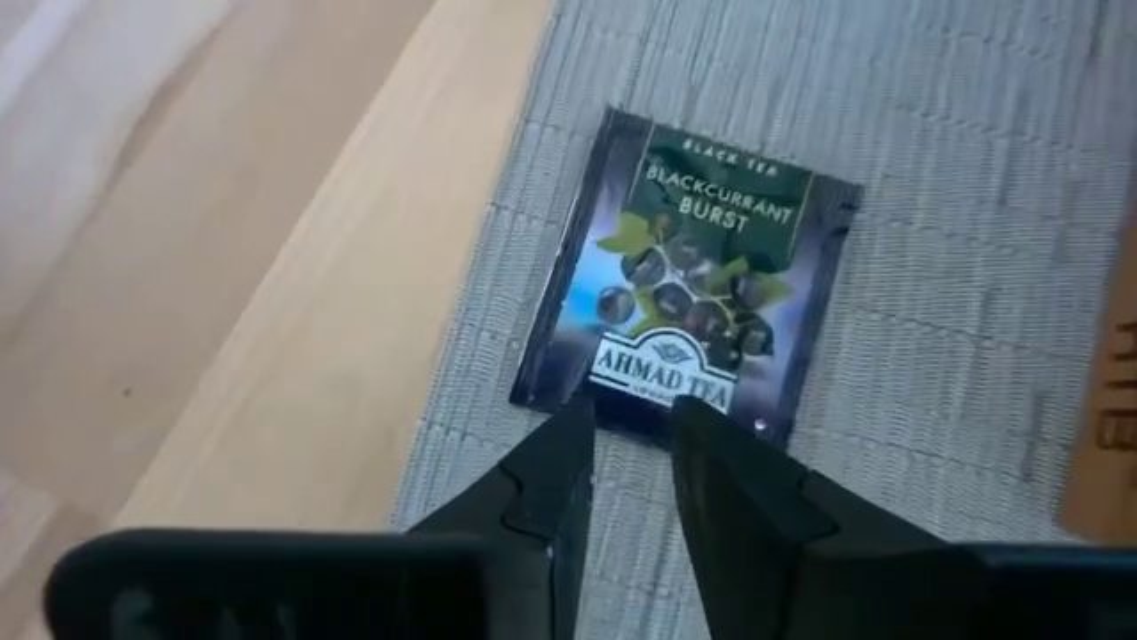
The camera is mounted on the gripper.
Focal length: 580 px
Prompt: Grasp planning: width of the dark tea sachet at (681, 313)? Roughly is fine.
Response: The dark tea sachet at (681, 313): about 7 cm.

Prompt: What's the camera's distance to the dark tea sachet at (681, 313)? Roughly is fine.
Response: 15 cm or so.

